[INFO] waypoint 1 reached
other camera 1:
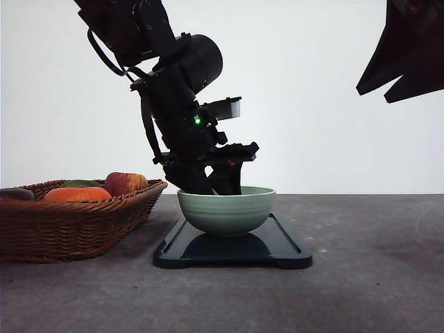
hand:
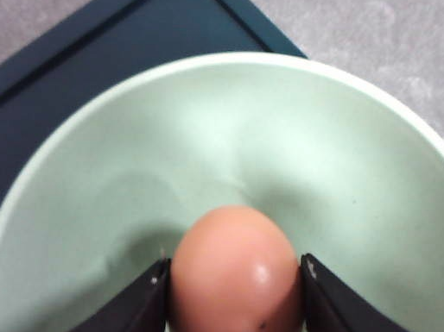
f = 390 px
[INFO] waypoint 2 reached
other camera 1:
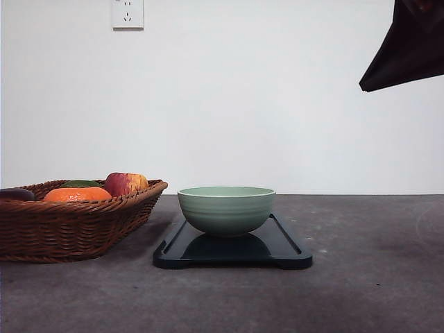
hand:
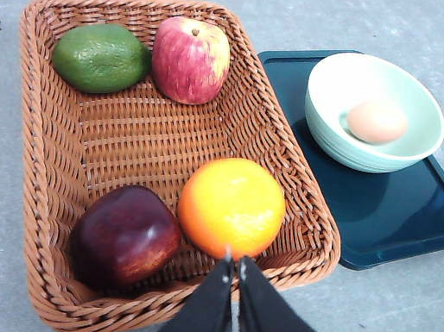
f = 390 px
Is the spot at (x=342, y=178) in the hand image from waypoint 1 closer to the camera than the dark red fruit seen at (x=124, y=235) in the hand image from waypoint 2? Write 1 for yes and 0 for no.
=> 1
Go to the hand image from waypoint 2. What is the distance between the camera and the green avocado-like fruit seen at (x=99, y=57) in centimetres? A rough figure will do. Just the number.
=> 34
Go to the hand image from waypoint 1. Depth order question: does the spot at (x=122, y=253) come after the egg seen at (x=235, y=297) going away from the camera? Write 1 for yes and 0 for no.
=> 1
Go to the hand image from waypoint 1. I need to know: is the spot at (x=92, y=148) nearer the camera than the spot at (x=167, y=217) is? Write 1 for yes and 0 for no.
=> 1
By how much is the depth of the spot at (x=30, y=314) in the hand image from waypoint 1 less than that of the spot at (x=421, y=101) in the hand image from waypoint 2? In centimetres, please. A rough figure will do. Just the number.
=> 29
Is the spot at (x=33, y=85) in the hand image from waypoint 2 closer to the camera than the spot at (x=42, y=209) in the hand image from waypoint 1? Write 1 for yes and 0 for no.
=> 0
